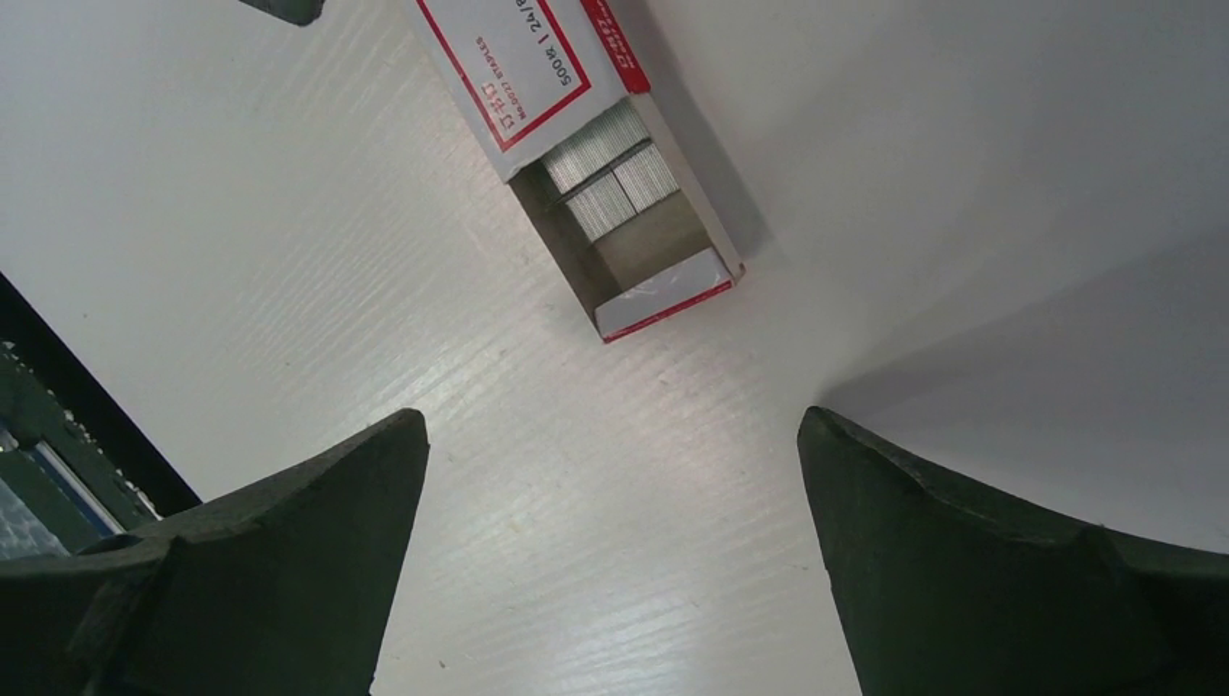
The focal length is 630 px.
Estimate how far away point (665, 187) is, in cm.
14.1
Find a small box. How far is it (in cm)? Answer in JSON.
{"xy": [535, 58], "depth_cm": 12.8}
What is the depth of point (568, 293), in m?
0.16
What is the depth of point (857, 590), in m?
0.12
